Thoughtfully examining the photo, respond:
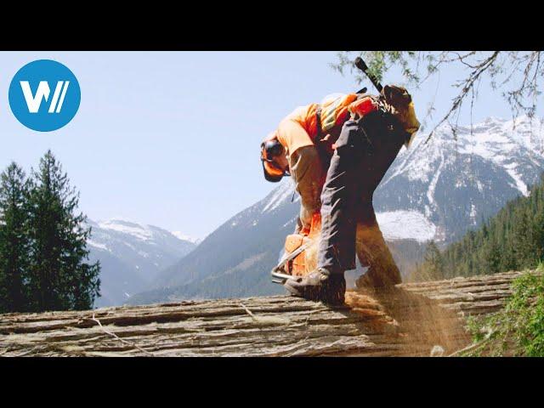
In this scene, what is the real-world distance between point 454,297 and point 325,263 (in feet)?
2.75

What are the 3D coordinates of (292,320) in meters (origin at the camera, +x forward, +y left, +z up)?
(2.73, -0.10, -0.58)

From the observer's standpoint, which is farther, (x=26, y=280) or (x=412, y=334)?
(x=26, y=280)

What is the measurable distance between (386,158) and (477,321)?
109 centimetres

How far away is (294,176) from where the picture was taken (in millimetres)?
3211

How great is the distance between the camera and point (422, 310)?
9.41 feet

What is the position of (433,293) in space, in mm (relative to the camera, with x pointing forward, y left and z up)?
(3129, -930, -515)

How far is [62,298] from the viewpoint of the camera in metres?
16.0

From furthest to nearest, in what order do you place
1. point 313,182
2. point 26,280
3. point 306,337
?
point 26,280 > point 313,182 > point 306,337

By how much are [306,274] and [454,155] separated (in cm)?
141

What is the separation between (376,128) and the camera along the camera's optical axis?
307 centimetres

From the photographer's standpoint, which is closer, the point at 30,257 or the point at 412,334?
the point at 412,334

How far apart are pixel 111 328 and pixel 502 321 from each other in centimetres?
201

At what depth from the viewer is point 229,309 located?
9.31ft

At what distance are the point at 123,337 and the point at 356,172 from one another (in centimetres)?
145

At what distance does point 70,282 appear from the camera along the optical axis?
1644 cm

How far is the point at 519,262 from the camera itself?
38.6 metres

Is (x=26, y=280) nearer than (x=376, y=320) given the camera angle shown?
No

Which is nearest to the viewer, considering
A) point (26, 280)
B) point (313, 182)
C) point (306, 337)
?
point (306, 337)

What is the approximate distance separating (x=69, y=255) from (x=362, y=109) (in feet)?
52.0

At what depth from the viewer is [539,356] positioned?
290cm

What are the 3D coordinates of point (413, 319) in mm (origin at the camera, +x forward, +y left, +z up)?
(2795, -726, -591)

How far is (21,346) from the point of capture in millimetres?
2465
